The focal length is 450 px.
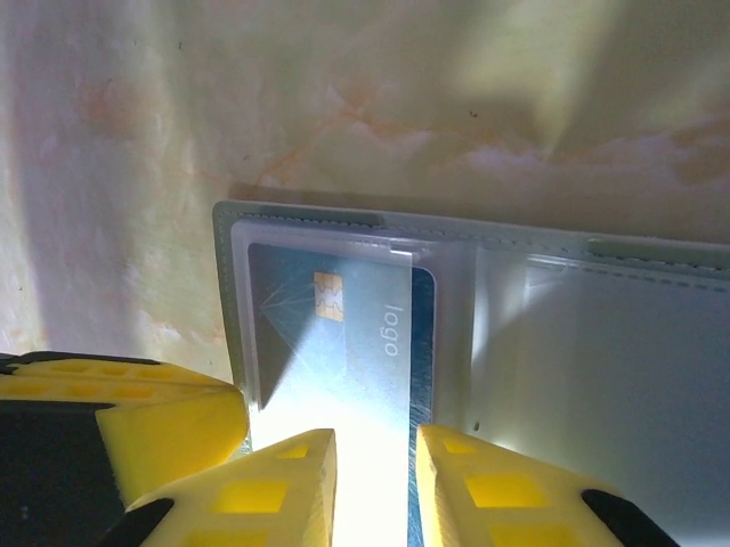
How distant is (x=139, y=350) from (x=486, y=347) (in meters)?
0.179

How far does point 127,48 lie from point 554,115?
151 mm

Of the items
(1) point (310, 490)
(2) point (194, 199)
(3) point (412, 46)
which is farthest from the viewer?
(2) point (194, 199)

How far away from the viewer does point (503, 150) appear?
0.082 meters

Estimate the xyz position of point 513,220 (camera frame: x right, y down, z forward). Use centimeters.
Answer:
(2.8, -1.0, 8.4)

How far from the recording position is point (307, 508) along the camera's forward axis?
61 millimetres

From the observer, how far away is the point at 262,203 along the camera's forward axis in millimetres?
127

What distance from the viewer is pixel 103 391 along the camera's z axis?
0.113 m

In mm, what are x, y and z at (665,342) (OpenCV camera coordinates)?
(45, 10, 67)

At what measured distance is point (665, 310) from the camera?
6.6cm

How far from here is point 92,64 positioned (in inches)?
6.81

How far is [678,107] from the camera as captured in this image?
2.56 inches

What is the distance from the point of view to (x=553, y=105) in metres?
0.075

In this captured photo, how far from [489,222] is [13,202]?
31.5 centimetres

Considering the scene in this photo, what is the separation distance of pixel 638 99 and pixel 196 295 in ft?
0.477

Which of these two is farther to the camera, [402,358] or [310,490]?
[402,358]

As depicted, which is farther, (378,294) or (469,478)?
(378,294)

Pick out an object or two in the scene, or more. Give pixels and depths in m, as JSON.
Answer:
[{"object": "blue-teal credit card", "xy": [342, 331], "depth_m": 0.101}]
